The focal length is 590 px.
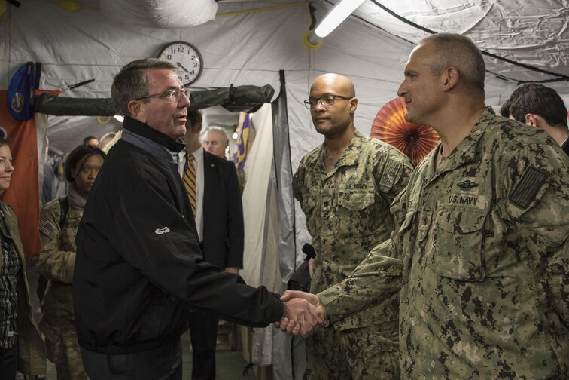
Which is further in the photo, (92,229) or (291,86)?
(291,86)

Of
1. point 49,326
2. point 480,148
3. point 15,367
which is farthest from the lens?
point 49,326

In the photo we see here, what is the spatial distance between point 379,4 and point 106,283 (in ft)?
7.90

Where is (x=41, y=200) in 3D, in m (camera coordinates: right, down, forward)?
(-1.79, 0.07, 4.42)

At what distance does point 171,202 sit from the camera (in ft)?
7.31

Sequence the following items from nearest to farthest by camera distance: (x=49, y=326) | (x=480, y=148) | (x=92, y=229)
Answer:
(x=480, y=148) → (x=92, y=229) → (x=49, y=326)

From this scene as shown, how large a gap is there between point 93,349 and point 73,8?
9.22ft

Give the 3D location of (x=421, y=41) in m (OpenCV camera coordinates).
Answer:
(0.48, -0.52, 2.06)

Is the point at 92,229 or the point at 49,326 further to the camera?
the point at 49,326

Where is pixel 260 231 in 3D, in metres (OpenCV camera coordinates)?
(-0.19, 0.34, 4.87)

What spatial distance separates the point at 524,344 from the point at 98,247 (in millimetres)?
1454

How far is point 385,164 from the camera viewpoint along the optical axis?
3.21 metres

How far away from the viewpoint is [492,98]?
15.2ft

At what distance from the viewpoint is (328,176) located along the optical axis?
3331mm

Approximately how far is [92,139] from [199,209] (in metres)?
1.85

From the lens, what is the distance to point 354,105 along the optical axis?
11.2 ft

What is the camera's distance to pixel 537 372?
5.41 ft

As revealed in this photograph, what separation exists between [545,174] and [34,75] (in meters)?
3.56

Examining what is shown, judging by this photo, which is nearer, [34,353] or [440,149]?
[440,149]

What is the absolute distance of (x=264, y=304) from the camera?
2188 millimetres

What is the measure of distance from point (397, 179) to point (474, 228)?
1.46 metres

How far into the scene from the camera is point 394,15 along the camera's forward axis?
3.73 m

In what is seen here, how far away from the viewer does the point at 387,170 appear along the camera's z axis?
3192mm
